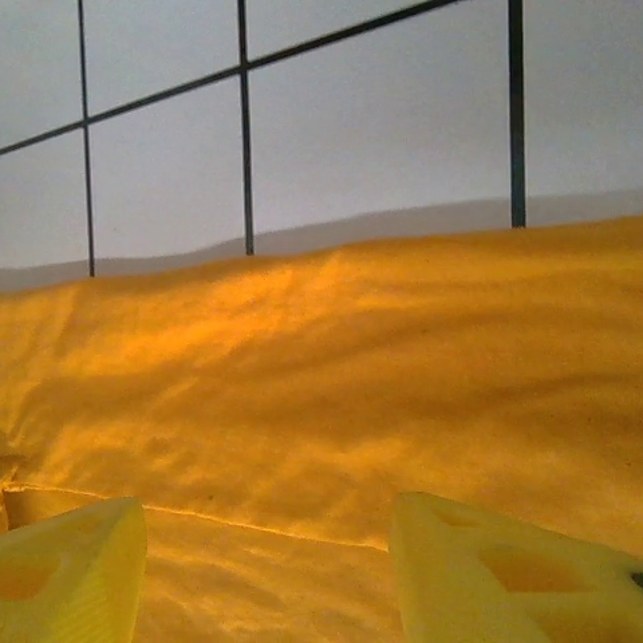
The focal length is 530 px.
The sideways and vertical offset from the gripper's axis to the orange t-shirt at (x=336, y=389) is 2.7 cm to the right and 3.4 cm down.
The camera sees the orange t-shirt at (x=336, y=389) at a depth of 19.3 cm.
